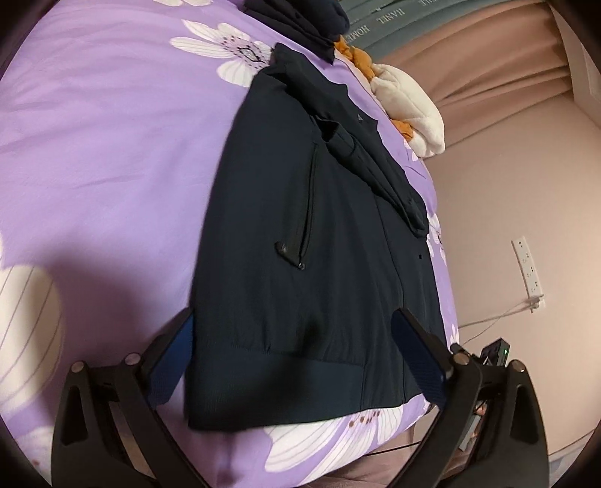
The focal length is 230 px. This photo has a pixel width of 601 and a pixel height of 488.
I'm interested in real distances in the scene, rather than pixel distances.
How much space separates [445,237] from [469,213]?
231mm

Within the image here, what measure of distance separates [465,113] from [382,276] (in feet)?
5.624

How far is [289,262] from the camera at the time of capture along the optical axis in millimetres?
162

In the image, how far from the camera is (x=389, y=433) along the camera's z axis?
0.614ft

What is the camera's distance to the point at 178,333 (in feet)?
0.272

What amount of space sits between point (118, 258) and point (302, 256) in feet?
0.412

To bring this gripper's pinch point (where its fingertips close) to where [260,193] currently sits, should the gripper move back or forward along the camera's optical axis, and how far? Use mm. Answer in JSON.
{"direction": "forward", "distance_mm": 34}

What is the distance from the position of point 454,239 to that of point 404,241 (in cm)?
107.3

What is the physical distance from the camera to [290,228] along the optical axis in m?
0.175

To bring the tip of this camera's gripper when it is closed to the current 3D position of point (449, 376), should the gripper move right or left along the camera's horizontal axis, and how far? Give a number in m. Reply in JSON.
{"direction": "right", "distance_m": 0.051}

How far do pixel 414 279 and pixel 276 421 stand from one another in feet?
1.084

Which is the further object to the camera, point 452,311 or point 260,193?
point 452,311

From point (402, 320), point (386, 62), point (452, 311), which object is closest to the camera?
point (402, 320)

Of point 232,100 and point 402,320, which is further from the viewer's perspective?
point 232,100

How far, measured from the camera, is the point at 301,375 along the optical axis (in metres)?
0.136

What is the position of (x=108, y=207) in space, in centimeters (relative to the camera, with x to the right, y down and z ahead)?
(-10.3, -2.0, 9.0)

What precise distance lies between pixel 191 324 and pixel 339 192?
0.212 m

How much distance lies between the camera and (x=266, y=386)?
116mm

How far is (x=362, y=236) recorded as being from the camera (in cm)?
26.2

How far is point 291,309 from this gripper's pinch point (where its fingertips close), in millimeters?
21

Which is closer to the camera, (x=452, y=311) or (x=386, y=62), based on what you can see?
(x=452, y=311)

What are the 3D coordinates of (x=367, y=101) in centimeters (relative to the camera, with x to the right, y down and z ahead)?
(22.3, -47.7, 63.9)

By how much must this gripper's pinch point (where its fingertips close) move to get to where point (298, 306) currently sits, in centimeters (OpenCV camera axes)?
(-0.1, 0.8, 2.5)

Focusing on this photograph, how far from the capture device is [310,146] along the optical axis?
0.252 metres

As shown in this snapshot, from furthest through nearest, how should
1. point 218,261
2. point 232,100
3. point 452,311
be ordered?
point 452,311
point 232,100
point 218,261

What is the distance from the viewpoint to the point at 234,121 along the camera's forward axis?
0.182 meters

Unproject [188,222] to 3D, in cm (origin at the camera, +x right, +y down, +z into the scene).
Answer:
(-6.7, -1.4, 12.6)
